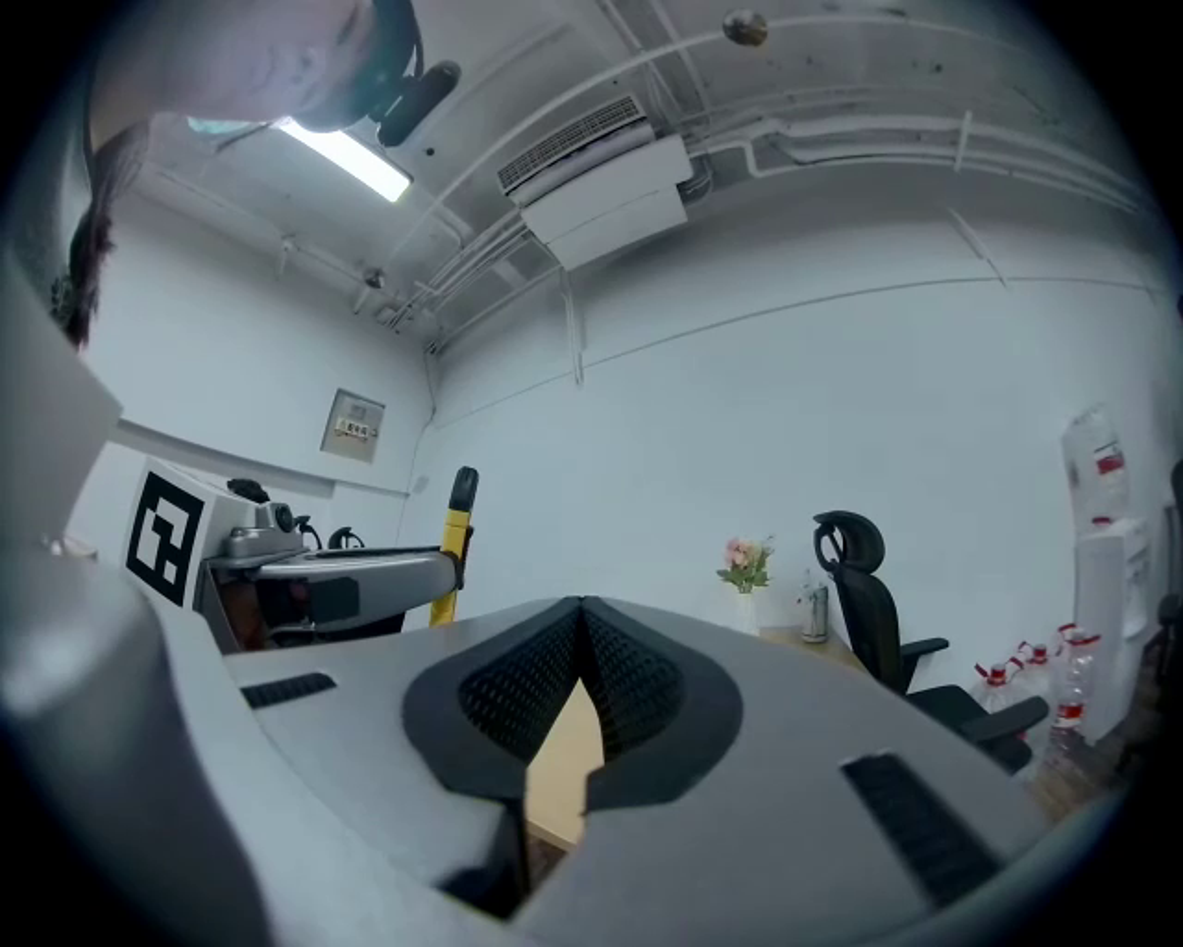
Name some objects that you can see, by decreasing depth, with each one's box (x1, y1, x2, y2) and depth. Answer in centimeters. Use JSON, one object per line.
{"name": "pink flower bouquet", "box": [717, 536, 774, 594], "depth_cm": 62.6}
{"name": "white vase", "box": [734, 590, 760, 636], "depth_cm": 58.6}

